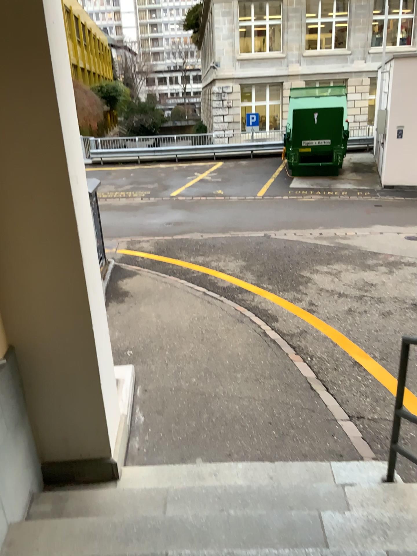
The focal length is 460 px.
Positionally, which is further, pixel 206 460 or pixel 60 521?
pixel 206 460

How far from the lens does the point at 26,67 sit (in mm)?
2094

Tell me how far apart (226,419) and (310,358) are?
121 centimetres

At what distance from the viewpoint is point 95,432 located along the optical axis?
283cm

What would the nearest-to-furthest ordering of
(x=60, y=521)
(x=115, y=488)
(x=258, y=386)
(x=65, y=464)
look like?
(x=60, y=521) → (x=115, y=488) → (x=65, y=464) → (x=258, y=386)

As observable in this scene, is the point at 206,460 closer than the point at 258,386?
Yes

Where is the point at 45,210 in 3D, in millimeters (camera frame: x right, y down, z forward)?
(-814, -308, 2326)

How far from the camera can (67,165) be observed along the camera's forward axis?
234cm

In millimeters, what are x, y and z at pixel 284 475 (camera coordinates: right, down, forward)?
(455, 1205, 2738)

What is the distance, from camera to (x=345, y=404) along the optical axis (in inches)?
143

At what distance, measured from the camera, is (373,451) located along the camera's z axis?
314 cm

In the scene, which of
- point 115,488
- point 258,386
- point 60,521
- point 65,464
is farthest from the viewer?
point 258,386

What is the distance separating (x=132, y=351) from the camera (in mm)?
4570

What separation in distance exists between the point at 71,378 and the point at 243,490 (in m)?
1.15

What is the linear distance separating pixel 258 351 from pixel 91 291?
7.74 feet

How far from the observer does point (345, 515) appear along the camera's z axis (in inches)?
89.3

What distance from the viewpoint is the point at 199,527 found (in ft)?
7.13

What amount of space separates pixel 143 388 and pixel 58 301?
1724 millimetres

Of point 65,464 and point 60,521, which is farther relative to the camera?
point 65,464

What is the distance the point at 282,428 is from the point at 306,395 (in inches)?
19.1

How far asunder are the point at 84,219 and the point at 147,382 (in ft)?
6.58

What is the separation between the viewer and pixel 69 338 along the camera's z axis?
8.50 feet

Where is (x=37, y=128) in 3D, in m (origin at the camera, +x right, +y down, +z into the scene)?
(-0.81, -0.68, 2.19)
